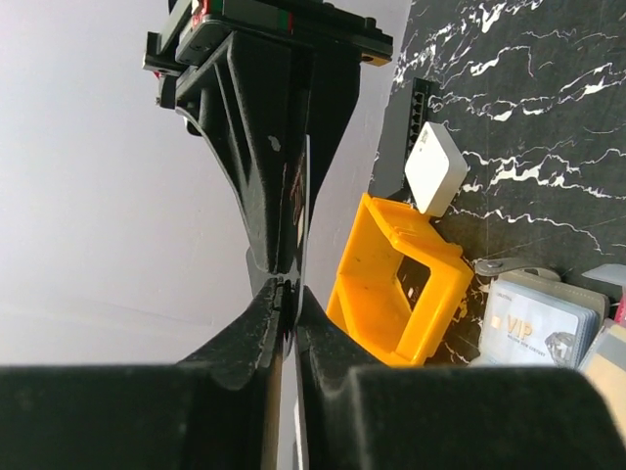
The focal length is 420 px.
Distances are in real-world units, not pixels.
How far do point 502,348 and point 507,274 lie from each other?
0.06 meters

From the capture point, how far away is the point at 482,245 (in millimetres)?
389

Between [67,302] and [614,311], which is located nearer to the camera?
[614,311]

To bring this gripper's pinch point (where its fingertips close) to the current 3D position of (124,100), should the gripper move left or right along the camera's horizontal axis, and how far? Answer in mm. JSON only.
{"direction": "left", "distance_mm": 296}

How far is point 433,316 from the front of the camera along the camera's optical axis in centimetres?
38.3

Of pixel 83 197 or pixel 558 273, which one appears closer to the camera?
pixel 558 273

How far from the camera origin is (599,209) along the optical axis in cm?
27.5

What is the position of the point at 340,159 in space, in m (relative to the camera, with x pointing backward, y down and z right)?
(-0.756, -0.134, 0.049)

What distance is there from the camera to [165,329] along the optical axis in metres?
0.75

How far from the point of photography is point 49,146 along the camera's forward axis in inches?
26.03

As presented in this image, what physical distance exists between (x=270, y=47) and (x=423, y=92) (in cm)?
47.8

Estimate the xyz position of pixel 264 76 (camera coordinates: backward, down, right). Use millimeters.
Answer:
(-142, -53, -16)

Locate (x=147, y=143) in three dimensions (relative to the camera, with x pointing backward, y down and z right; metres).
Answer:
(-0.689, -0.151, -0.275)

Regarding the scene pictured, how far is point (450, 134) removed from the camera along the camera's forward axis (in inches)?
19.45

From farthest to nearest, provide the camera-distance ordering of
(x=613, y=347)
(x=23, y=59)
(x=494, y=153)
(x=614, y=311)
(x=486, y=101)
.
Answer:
(x=23, y=59)
(x=486, y=101)
(x=494, y=153)
(x=614, y=311)
(x=613, y=347)

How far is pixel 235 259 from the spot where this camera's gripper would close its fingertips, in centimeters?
61.7

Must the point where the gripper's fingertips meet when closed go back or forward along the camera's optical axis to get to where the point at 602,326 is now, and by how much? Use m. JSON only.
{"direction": "forward", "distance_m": 0.090}

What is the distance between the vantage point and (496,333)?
32.9cm

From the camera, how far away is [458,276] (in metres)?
0.36

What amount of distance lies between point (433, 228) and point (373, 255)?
0.10m

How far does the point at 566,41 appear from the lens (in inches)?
13.09

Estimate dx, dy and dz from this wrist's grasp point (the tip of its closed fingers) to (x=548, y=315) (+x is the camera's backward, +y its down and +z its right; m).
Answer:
(-0.134, 0.034, 0.164)

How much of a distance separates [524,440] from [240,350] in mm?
62

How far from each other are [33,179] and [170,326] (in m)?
0.34

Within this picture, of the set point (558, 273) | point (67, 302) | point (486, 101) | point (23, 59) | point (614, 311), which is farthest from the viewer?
point (67, 302)

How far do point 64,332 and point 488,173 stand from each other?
0.72 meters
